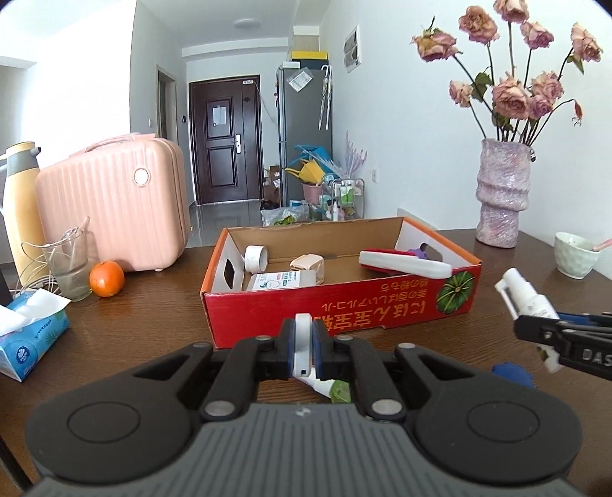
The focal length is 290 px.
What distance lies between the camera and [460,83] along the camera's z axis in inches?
19.21

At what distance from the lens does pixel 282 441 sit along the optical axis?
0.160 ft

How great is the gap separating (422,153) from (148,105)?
9.409ft

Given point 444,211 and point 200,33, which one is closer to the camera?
point 444,211

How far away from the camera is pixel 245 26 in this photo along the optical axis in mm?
2936

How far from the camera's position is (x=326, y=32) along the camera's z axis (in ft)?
8.245

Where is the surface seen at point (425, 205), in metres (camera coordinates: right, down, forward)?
(0.583, -0.239, 1.277)

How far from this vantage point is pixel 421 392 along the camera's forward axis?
0.068 meters

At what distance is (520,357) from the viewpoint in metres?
0.241

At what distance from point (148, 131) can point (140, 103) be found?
0.382 metres

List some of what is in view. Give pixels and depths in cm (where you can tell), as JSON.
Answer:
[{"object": "red cardboard box", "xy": [344, 310], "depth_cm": 29.5}, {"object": "flat white packet", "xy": [281, 281]}, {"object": "small green-capped bottle", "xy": [329, 388], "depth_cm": 21.8}, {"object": "white tape roll", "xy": [303, 337], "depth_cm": 12.7}, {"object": "dark wooden table", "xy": [134, 325], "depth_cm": 32.9}, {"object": "glass", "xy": [73, 268]}]

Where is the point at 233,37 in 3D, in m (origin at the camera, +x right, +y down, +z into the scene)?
(-1.059, -3.267, 3.287)

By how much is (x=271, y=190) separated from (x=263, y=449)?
4301 millimetres

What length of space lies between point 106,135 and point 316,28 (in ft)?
9.256

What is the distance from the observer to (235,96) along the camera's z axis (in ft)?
13.308

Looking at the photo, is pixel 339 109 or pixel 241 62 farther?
pixel 241 62

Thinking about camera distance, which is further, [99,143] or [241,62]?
[241,62]

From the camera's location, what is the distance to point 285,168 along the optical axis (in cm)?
282.3
